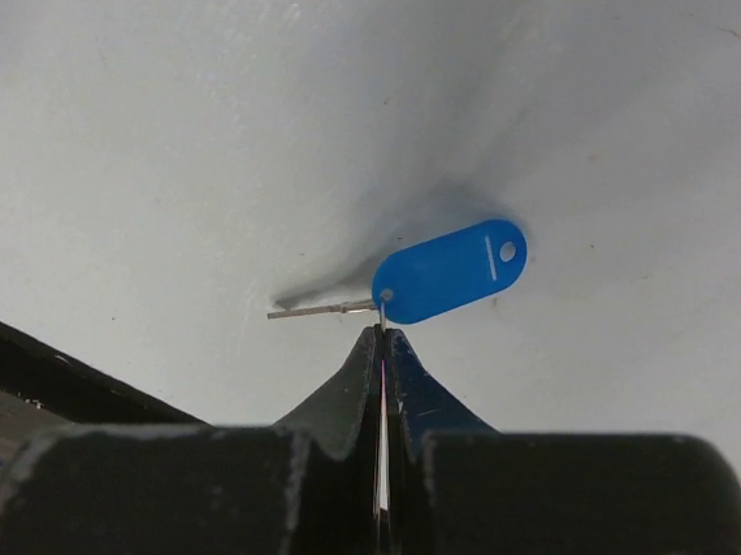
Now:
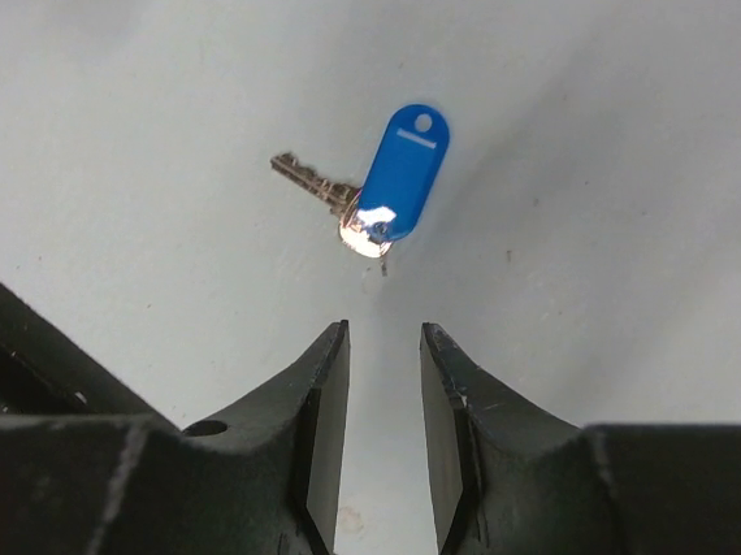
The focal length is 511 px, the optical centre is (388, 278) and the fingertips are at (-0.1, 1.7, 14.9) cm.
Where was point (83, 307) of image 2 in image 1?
[38, 315]
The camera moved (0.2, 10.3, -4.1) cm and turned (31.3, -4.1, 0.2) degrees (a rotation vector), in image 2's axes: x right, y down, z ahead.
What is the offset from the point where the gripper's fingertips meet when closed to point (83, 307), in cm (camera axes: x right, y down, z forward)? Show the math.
Match in image 1: (38, 315)
Lens distortion: small
With the camera's turn undone = (38, 315) rotated by (-31.3, 4.1, -0.2) degrees = (22, 632)
Parallax in y = 632 - 307 = 325 px
Pixels from centre = 632 - 278 = 354 px
Depth = (focal length * move down - pixels from centre * move ahead) / parallax = (511 * 10.3 - 354 * (-4.1)) / 325 = (5263.3 - (-1451.4)) / 325 = 6714.7 / 325 = 20.7 cm
Right of the camera = (x - centre x) * depth / focal length = (83 - 388) * 20.7 / 511 = -12.4 cm
Down from the camera = (y - centre y) * depth / focal length = (307 - 278) * 20.7 / 511 = 1.2 cm
From the fingertips = (right, down, depth) - fingertips = (-12.4, 1.2, 20.7) - (-0.1, 1.7, 14.9) = (-12.3, -0.5, 5.8) cm
Between the fingers? no
